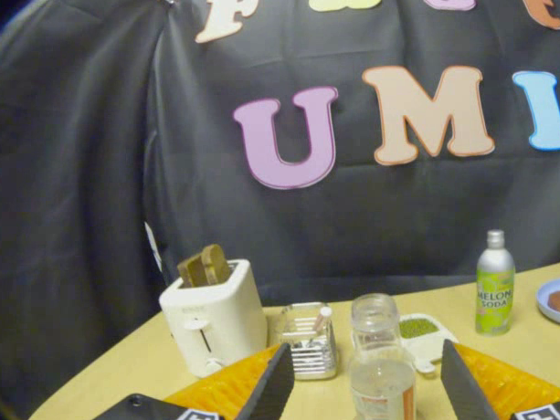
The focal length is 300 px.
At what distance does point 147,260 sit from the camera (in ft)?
2.597

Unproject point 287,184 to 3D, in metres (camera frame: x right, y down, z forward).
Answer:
(0.017, -0.075, 0.785)

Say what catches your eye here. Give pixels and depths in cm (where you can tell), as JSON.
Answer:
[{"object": "green soda bottle", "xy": [495, 285], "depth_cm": 32.4}, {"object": "small metal rack", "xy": [309, 340], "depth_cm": 35.8}, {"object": "small clear bottle", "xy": [383, 405]}, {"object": "clear glass cup", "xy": [374, 318]}, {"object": "white toaster", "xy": [211, 324], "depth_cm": 36.1}]

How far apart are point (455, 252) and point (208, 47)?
104.5cm

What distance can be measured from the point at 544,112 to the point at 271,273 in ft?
3.153

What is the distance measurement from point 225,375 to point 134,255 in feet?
2.442

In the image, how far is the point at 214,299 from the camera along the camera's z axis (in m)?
0.368

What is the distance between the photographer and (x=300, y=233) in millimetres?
786

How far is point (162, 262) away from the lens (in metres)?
0.858

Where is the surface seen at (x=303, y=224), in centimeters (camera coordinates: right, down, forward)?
(6.1, 4.2, 78.1)

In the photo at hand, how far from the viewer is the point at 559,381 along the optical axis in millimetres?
182

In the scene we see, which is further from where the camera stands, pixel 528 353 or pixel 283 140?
pixel 283 140

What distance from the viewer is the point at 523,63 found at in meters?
0.576

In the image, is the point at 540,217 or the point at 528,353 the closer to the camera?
the point at 528,353

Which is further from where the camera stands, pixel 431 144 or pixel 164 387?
pixel 431 144

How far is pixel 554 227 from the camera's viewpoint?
1.833 feet

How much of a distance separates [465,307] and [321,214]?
0.438m

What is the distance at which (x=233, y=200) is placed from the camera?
2.712 ft
